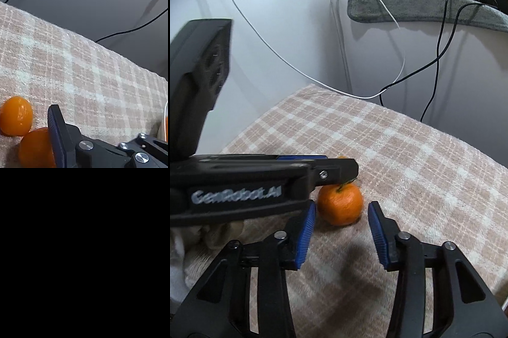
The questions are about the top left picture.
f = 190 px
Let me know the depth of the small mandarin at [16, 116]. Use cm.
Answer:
It's about 11.7 cm away.
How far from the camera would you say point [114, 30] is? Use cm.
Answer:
Its depth is about 46.7 cm.
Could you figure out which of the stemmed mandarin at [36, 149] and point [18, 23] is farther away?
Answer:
The farther one is point [18, 23].
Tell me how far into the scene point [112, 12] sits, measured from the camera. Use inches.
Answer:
Looks like 16.2 in.
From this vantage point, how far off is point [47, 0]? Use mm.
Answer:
347 mm.
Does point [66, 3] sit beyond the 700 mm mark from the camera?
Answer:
No
